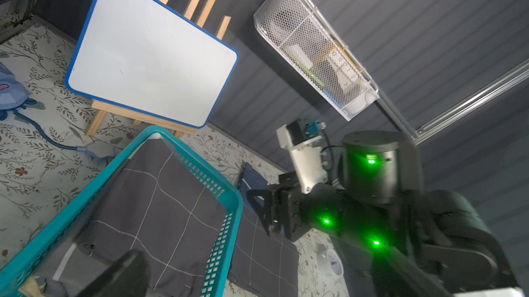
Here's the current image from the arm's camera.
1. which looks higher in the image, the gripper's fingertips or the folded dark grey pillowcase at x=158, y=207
The folded dark grey pillowcase at x=158, y=207 is higher in the image.
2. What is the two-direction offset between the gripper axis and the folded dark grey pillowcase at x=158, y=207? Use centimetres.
It's 16.8 centimetres to the left and 21.0 centimetres down.
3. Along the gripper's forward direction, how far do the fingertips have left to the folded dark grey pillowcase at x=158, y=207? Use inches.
It's 9.4 inches.
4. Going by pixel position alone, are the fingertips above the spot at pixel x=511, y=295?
Yes.
